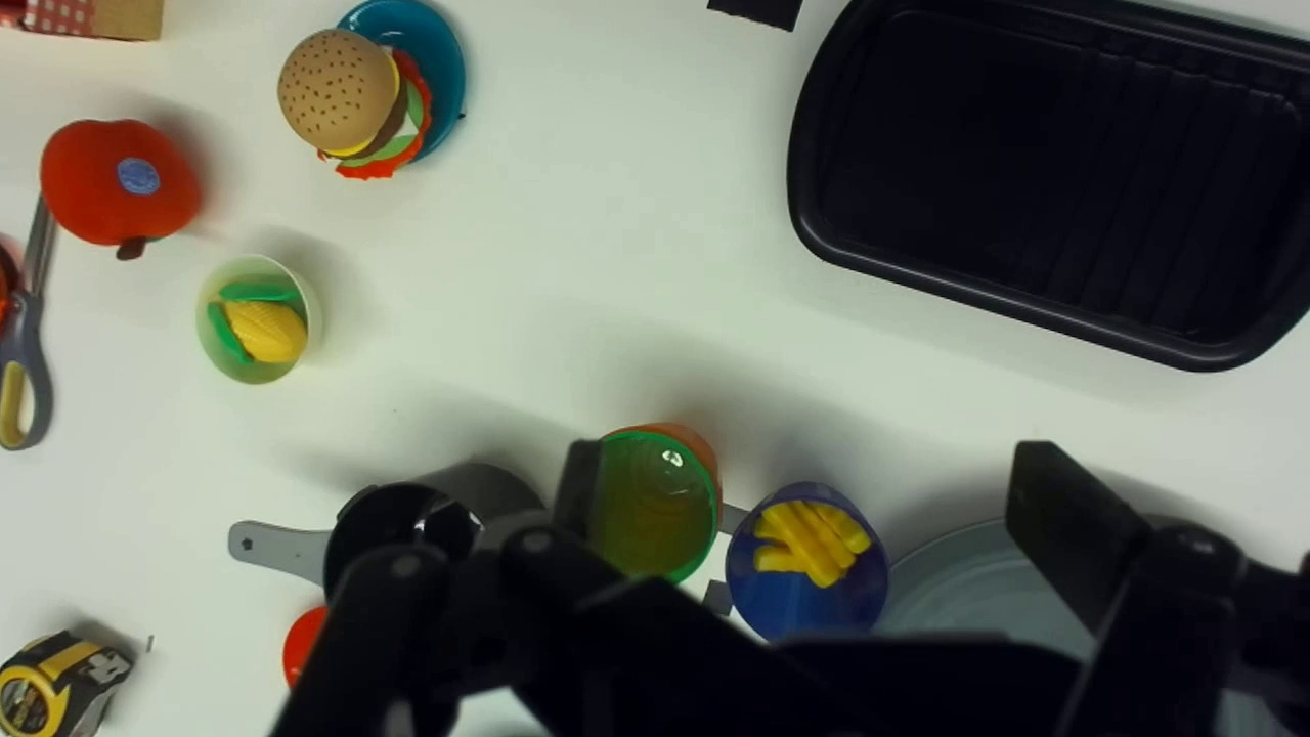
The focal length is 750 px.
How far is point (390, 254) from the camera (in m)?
0.470
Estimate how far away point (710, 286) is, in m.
0.428
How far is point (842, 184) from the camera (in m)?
0.399
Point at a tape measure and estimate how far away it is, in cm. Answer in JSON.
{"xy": [61, 679], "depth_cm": 52.1}
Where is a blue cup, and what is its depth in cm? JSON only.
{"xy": [784, 605], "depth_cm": 39.4}
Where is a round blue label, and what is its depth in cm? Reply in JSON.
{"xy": [138, 177], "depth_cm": 44.7}
